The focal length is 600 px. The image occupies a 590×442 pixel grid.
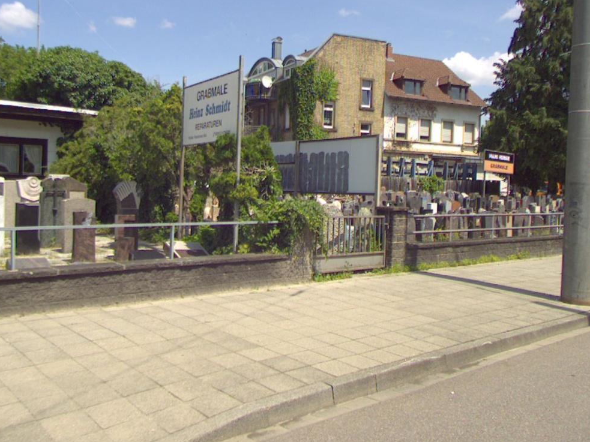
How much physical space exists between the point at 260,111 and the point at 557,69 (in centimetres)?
2305

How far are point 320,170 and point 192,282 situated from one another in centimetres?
479

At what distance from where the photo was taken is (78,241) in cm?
852

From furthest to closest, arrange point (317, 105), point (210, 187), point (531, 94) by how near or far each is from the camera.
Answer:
point (317, 105)
point (531, 94)
point (210, 187)

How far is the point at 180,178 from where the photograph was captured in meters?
10.5

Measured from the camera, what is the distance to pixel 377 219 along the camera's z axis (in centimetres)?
1009

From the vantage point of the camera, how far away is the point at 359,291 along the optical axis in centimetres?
795

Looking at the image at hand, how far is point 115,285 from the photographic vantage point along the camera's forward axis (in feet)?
21.1

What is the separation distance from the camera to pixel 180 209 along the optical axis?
11876 millimetres

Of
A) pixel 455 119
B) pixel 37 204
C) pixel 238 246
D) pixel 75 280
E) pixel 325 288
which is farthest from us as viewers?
pixel 455 119

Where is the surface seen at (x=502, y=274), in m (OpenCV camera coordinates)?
(3.38, 0.84, 10.15)

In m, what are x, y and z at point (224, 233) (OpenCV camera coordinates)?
(-1.19, 0.21, 10.02)

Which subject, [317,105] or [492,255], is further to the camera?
[317,105]

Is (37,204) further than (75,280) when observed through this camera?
Yes

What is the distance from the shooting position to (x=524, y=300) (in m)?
8.11

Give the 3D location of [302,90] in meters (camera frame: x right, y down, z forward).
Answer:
(0.50, -8.73, 41.42)

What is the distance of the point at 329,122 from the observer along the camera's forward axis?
45.9m

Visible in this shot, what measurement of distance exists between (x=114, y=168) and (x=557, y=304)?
8370mm

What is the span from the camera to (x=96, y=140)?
13.6 m

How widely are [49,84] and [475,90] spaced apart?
134 ft

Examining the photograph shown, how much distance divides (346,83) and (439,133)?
30.3 feet

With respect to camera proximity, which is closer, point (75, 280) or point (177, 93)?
point (75, 280)

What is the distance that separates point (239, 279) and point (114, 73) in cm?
1185
